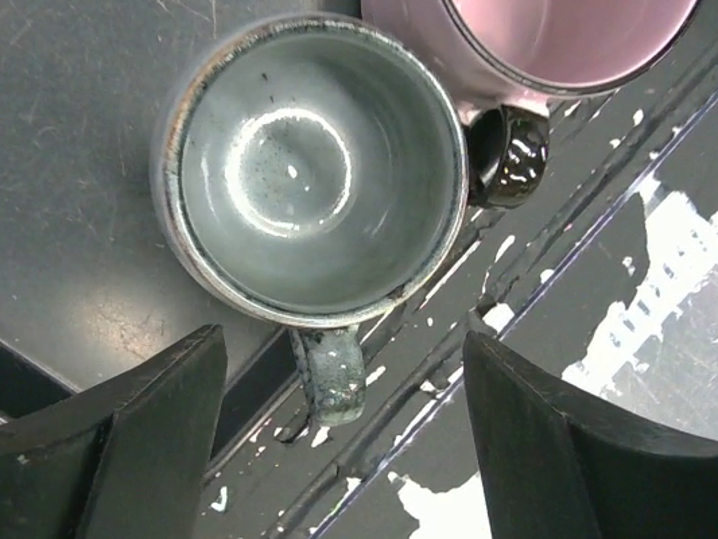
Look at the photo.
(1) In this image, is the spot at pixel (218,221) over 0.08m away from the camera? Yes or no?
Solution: Yes.
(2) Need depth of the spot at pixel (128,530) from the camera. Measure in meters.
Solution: 0.081m.
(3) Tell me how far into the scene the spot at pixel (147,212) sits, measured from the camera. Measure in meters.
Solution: 0.207m.
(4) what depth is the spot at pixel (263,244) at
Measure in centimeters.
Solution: 20.9cm.
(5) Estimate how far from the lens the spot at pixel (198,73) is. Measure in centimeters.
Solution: 12.2cm.
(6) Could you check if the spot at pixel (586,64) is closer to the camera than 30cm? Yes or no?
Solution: Yes.
